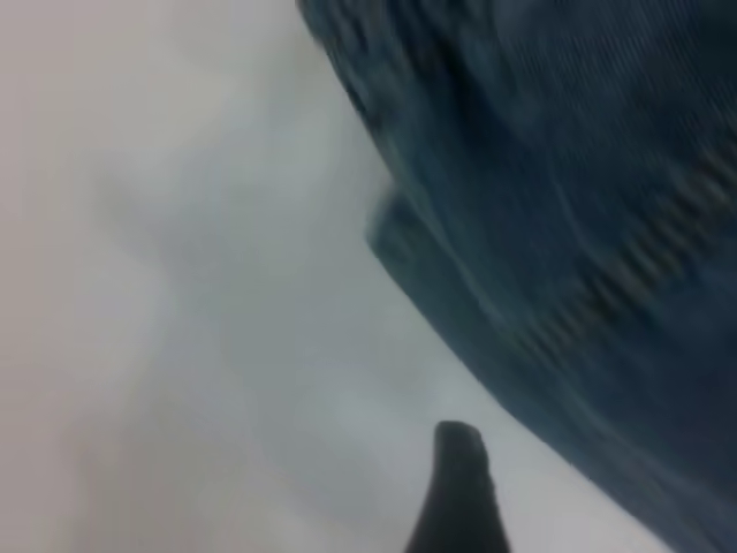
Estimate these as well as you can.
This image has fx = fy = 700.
which is nearer, the point at (281, 353) or the point at (538, 454)
Answer in a sentence. Answer: Between the point at (281, 353) and the point at (538, 454), the one more in the foreground is the point at (538, 454).
Given the point at (17, 498) and the point at (189, 474), return the one closer to the camera. Answer in a sentence. Answer: Between the point at (17, 498) and the point at (189, 474), the one more in the foreground is the point at (189, 474).
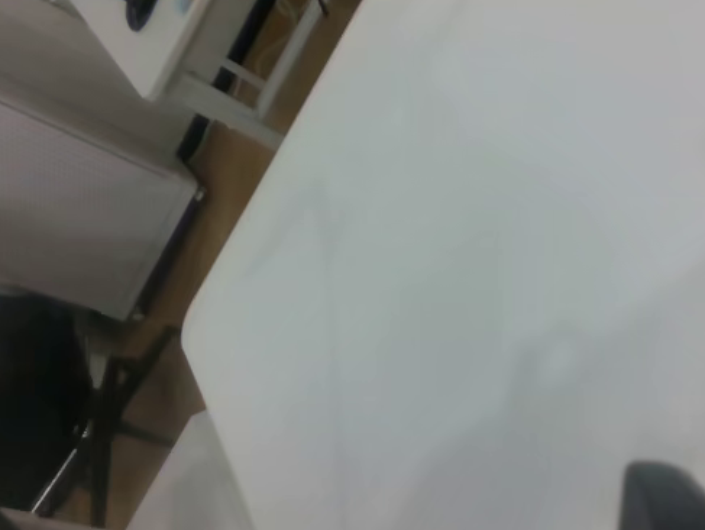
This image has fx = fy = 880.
which is nearer, the point at (47, 100) or the point at (432, 504)
Answer in a sentence. Answer: Between the point at (47, 100) and the point at (432, 504), the one more in the foreground is the point at (432, 504).
Given the point at (39, 267) and the point at (508, 375), return the one closer to the camera. Answer in a sentence. Answer: Between the point at (39, 267) and the point at (508, 375), the one more in the foreground is the point at (508, 375).
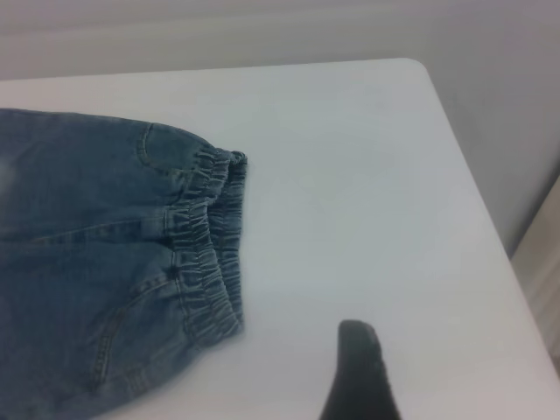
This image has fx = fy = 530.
which is nearer, the point at (465, 307) or the point at (180, 46)
Answer in a sentence. Answer: Between the point at (465, 307) and the point at (180, 46), the one more in the foreground is the point at (465, 307).
Given the point at (56, 196) and the point at (554, 225), return the one closer to the camera. Answer in a sentence. Answer: Between the point at (56, 196) and the point at (554, 225), the one more in the foreground is the point at (56, 196).
